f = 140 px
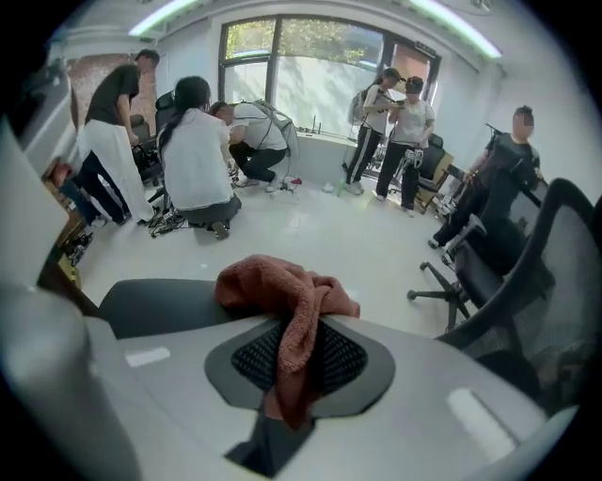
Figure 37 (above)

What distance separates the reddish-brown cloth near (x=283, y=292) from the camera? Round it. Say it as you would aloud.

nine centimetres

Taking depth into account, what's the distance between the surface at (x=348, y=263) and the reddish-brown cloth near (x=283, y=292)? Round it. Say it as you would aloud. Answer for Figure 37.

ninety-eight centimetres

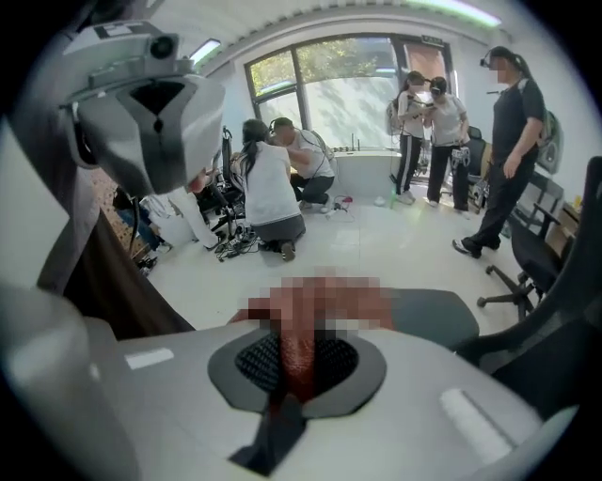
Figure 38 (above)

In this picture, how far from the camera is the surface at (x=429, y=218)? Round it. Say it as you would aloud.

one hundred twenty-seven centimetres

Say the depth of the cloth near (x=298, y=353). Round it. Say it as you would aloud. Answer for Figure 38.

eight centimetres

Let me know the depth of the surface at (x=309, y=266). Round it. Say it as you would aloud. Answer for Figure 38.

one hundred five centimetres

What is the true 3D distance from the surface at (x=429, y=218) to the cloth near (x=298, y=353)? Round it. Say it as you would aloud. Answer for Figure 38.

one hundred eighty-eight centimetres

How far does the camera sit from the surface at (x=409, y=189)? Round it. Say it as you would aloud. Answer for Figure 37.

one hundred forty-nine centimetres

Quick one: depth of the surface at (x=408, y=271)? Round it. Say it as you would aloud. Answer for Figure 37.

one hundred one centimetres

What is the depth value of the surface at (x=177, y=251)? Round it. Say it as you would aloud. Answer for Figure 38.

one hundred fifty-six centimetres

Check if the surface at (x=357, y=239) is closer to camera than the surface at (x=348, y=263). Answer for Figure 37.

nope

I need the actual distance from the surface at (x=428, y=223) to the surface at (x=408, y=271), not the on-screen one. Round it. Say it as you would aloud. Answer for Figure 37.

one hundred twenty centimetres

